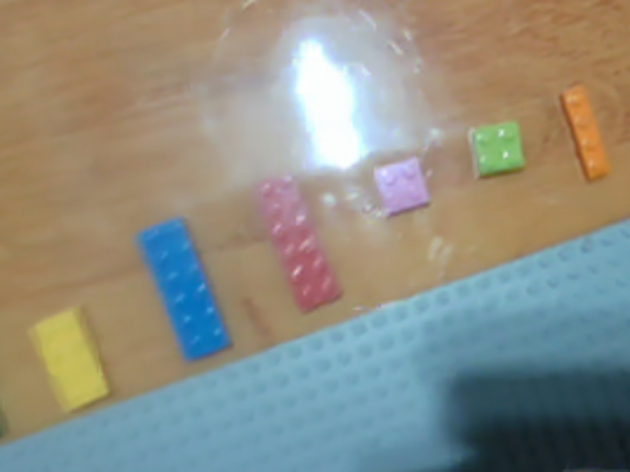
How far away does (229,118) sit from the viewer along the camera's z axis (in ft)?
1.272

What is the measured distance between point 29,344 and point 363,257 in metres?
0.122

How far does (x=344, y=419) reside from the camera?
1.254ft

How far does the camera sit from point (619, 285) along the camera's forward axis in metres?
0.379

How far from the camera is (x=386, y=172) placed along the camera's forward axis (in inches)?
14.85

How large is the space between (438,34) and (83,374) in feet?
0.570

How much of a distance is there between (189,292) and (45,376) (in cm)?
6.1

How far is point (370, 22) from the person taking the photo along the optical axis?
1.264 ft

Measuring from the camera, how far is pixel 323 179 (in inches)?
15.19

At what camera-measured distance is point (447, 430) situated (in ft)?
1.246

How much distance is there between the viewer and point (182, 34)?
0.389m

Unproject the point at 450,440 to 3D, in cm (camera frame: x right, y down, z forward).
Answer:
(4.9, 7.4, 38.0)

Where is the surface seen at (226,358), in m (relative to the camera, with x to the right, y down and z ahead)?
(-0.032, 0.044, 0.387)

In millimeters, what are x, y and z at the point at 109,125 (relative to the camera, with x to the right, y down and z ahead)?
(-72, -39, 390)

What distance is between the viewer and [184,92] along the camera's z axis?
38.9cm

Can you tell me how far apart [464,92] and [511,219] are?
1.93 inches
